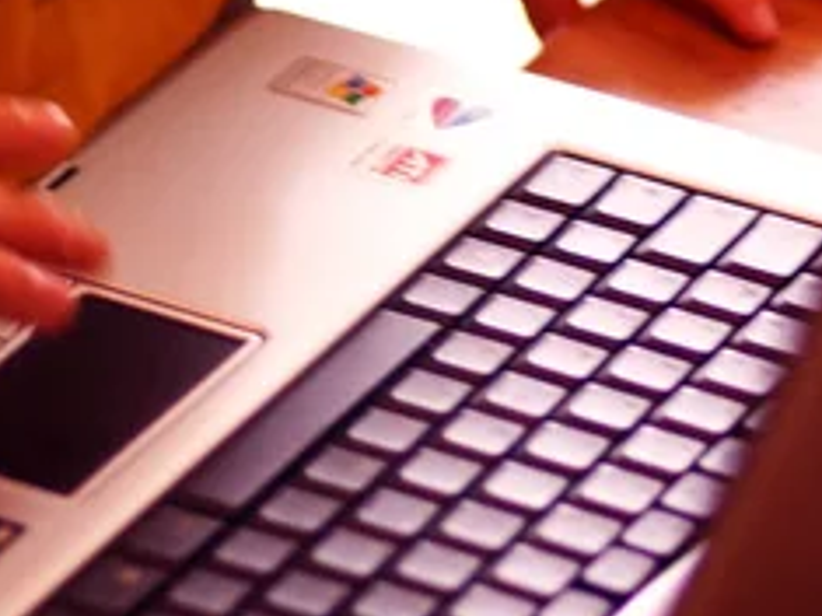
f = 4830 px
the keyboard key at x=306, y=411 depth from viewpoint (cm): 112
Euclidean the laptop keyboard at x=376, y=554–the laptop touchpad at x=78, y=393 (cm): 11
